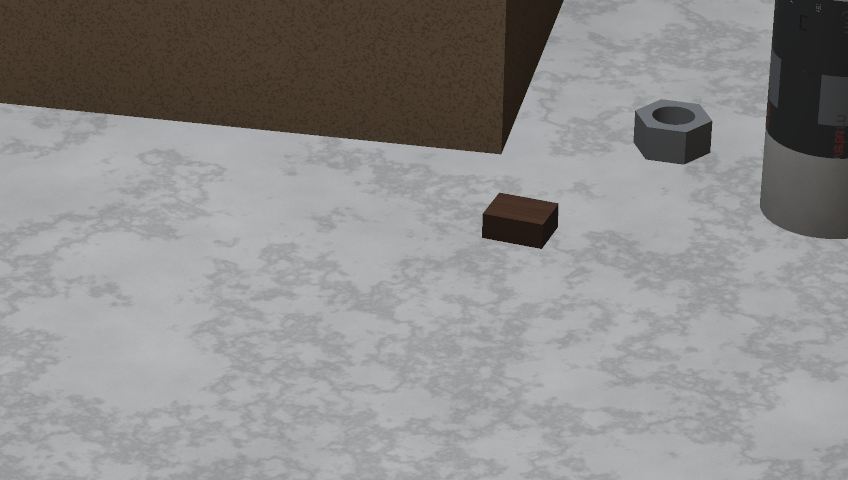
- Quick one: depth of the block at (520, 220) in centimetres? Just the number.
= 136
- Give me the direct distance from the nut at (672, 131) to point (75, 304). Measure in centimetres. Just the number.
= 30
- What depth does the camera see the nut at (672, 131) at in centimetres? Just the number.
= 144
- How far are the block at (520, 220) and point (97, 59) from each other in centimetres? Just the number.
= 24
- Depth of point (325, 262) from the viewer in centimetres? Just the number.
= 135
- Of point (75, 304) and point (758, 38), which has the smaller depth?
= point (75, 304)
